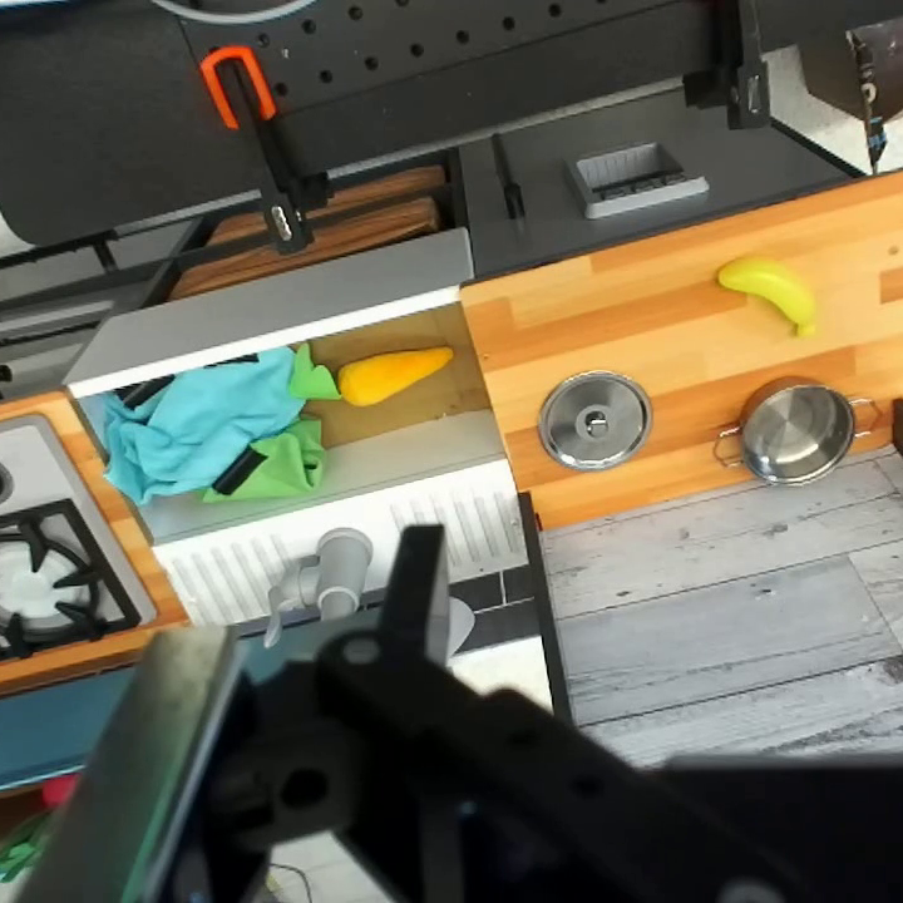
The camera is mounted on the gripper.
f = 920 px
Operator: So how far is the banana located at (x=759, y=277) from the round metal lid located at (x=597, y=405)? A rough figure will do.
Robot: 7 inches
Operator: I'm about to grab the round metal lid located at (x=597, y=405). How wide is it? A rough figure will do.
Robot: 4 inches
